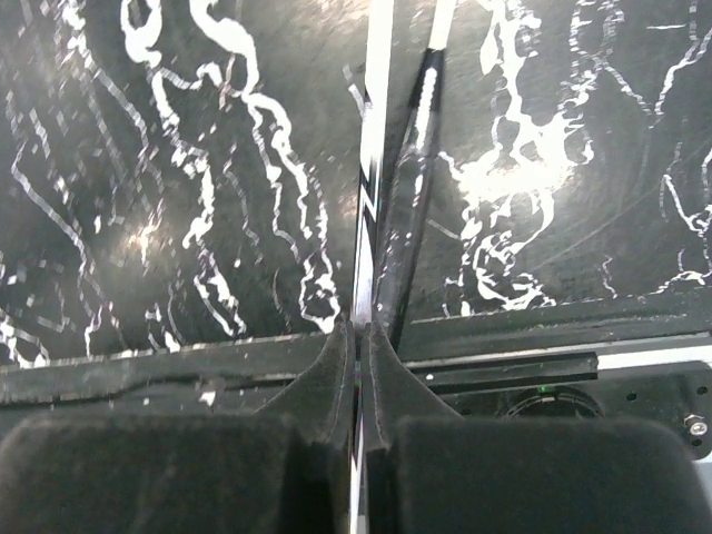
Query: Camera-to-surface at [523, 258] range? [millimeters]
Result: 268 mm
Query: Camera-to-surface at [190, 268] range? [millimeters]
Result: 293 mm
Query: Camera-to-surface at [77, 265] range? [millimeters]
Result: 301 mm
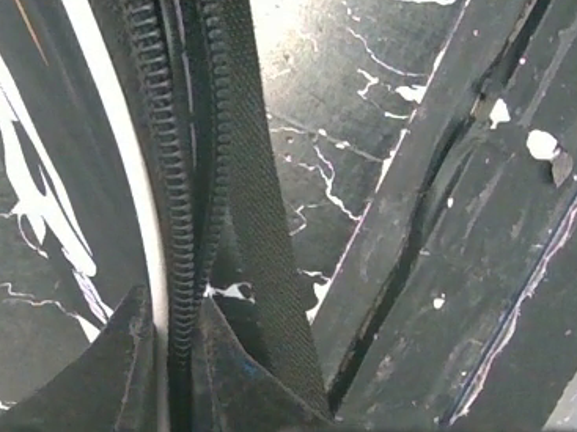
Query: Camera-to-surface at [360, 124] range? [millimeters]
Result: 316 mm
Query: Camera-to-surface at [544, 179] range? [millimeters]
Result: 357 mm
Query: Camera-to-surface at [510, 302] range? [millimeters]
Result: 371 mm
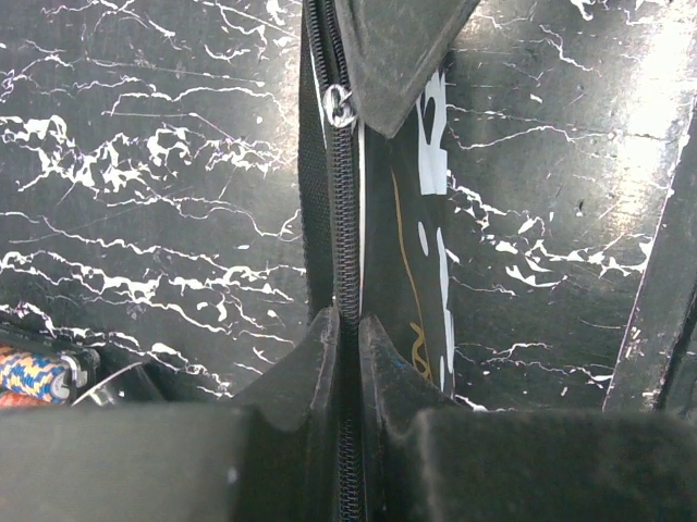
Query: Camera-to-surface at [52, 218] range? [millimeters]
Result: 456 mm
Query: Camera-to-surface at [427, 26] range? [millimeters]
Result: 120 mm
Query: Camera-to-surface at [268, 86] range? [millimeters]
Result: 364 mm
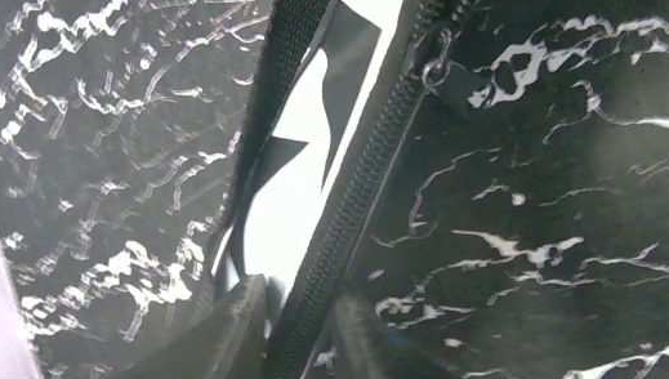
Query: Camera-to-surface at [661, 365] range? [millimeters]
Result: 269 mm
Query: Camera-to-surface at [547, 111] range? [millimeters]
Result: 285 mm
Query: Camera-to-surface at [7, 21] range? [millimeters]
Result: 509 mm
